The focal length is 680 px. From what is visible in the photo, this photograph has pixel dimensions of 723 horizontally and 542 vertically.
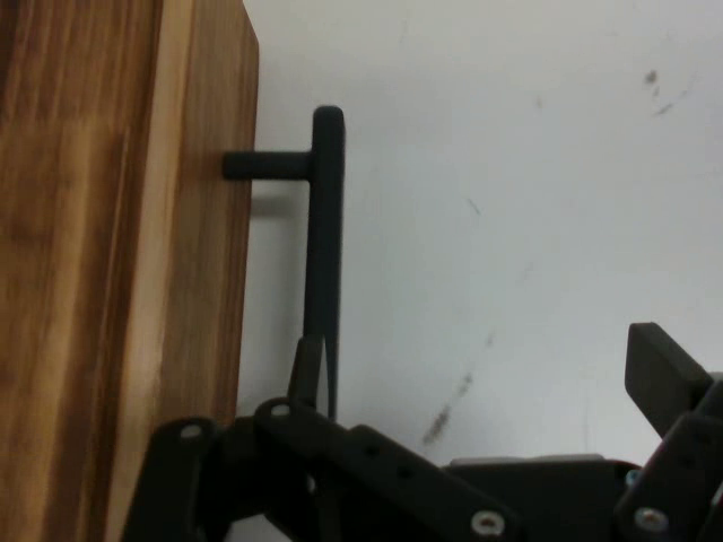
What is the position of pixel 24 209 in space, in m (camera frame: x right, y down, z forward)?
(-0.115, -0.021, 0.235)

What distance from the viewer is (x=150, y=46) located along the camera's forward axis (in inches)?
10.09

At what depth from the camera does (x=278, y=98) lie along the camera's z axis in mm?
387

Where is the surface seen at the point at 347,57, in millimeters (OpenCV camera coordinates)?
(-8, -122, 391)

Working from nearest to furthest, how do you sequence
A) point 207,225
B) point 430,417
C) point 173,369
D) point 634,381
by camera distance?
point 634,381
point 173,369
point 207,225
point 430,417

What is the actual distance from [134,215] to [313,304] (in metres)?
0.085

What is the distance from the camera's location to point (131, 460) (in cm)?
21.8

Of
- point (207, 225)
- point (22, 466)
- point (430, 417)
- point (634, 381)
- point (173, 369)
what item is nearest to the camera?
point (634, 381)

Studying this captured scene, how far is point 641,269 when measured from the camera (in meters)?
0.342

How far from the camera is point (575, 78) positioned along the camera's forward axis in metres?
0.374

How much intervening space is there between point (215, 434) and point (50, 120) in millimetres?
165

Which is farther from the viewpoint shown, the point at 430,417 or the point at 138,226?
the point at 430,417

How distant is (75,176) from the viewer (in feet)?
0.781

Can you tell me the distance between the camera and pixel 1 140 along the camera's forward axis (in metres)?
0.243

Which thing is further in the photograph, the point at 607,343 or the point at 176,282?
the point at 607,343

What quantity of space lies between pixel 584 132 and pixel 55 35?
256mm

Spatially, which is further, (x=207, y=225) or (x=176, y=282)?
(x=207, y=225)

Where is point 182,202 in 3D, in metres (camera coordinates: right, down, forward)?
(-0.066, -0.025, 0.251)

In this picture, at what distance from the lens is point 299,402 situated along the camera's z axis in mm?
139

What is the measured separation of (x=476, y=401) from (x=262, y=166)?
15.0 centimetres

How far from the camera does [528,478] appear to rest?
0.372 ft

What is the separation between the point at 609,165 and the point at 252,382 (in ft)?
0.705

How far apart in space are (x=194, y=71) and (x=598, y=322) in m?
0.218
